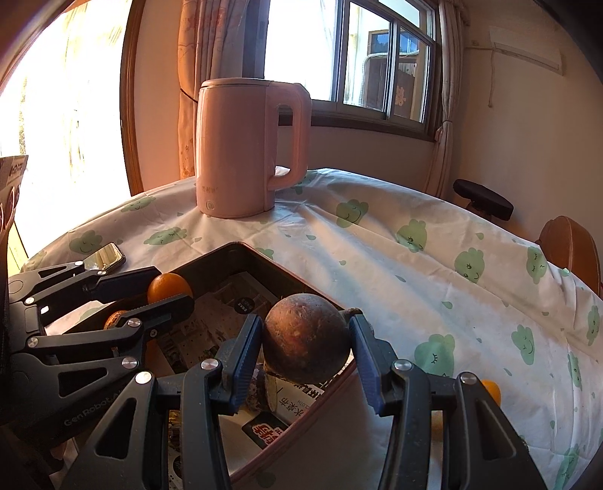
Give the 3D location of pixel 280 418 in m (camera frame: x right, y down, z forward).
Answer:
(-0.015, 0.102, 0.123)

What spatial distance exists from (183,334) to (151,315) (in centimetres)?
7.4

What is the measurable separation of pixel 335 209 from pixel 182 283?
253 millimetres

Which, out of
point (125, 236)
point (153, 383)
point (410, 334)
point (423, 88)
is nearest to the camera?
point (153, 383)

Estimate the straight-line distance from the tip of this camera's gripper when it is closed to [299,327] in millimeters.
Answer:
29

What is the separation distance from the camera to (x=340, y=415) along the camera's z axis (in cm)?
12.8

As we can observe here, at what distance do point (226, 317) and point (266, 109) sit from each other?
26.9cm

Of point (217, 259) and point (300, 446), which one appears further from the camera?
point (217, 259)

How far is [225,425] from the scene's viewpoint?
11.5cm

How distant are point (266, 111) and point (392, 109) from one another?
160.1cm

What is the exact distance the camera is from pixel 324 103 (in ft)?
3.63

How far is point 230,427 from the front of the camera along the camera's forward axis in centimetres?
11.4

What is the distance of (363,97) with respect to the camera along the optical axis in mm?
1269

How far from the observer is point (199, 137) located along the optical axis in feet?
0.94

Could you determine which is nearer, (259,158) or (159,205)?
(259,158)

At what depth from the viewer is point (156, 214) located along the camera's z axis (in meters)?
0.33

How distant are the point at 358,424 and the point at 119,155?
1.14m

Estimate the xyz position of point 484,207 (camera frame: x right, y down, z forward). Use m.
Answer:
(1.420, -0.408, 1.385)

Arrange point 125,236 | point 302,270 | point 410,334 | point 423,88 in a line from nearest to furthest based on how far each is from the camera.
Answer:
point 410,334 → point 302,270 → point 125,236 → point 423,88

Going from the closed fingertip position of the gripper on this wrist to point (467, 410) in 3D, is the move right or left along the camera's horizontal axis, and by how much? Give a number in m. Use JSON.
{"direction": "right", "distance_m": 0.050}

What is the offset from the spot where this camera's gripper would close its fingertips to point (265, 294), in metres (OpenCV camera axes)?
(-0.036, -0.004, 0.080)

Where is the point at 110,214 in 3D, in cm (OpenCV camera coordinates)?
(-32.4, -7.6, 28.2)

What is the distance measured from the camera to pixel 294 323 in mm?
102

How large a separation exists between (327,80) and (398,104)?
0.74 meters

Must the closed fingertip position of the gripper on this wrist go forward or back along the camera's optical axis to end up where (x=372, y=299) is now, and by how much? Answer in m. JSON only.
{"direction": "forward", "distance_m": 0.090}

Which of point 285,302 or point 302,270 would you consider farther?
point 302,270

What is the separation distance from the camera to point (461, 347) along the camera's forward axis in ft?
0.54
